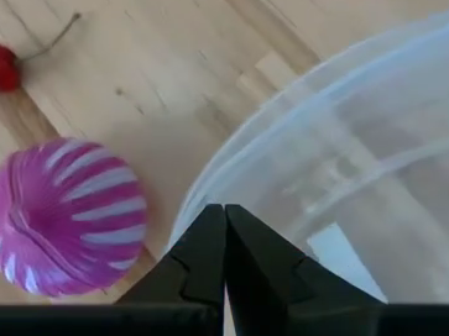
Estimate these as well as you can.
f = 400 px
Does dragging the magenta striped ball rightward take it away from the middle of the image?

No

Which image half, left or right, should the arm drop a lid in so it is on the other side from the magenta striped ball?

Right

